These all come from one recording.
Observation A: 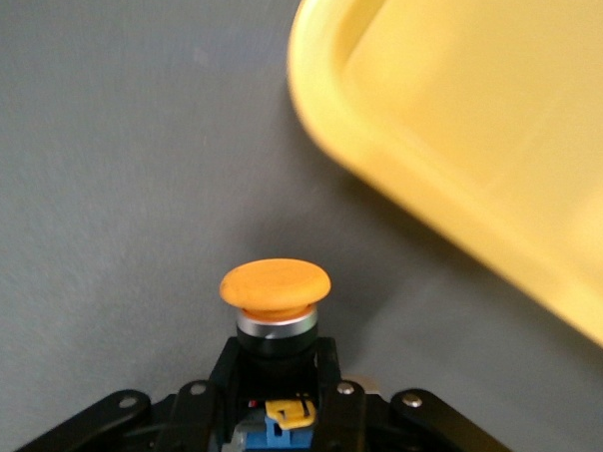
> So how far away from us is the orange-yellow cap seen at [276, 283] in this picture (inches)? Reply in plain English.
I'd estimate 5.4 in.
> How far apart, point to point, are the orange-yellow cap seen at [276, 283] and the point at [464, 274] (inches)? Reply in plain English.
About 3.8 in apart.
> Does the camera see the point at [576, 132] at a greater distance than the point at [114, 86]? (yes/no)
Yes
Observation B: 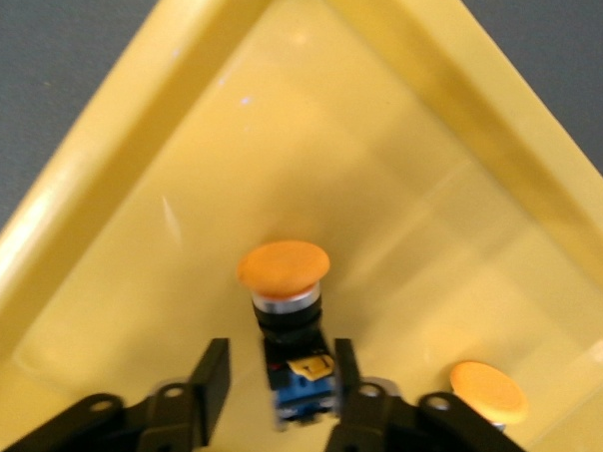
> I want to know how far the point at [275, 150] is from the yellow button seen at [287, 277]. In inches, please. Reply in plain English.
About 2.1 in.
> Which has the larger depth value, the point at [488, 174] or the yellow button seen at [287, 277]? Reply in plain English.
The point at [488, 174], by depth.
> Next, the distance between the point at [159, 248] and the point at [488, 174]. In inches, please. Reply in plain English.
I'd say 6.0 in.
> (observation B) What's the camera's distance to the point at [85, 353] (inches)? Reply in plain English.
Roughly 7.1 in from the viewpoint.
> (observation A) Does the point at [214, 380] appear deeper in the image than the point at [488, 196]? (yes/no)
No
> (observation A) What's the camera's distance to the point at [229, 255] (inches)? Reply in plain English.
About 6.5 in from the camera.
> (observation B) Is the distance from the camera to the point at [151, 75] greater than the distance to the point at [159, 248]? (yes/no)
No
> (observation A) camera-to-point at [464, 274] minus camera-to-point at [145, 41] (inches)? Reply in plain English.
It's 1.4 in farther away.
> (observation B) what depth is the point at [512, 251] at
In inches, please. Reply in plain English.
The point at [512, 251] sits about 7.6 in away.
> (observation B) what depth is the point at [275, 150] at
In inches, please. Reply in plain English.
I'd say 6.3 in.
